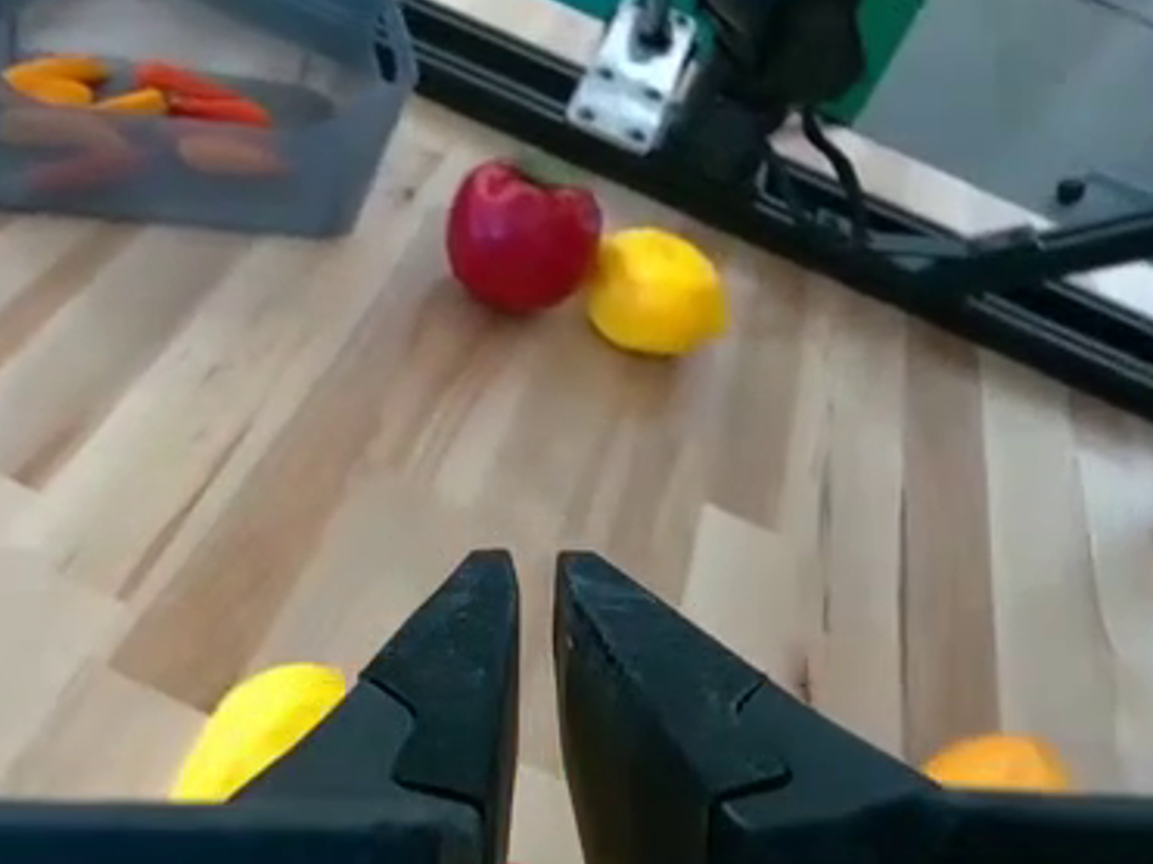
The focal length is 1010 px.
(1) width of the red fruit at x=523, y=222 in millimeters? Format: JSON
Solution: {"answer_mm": 65}
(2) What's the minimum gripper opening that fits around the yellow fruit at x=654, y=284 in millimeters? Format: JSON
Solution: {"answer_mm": 59}
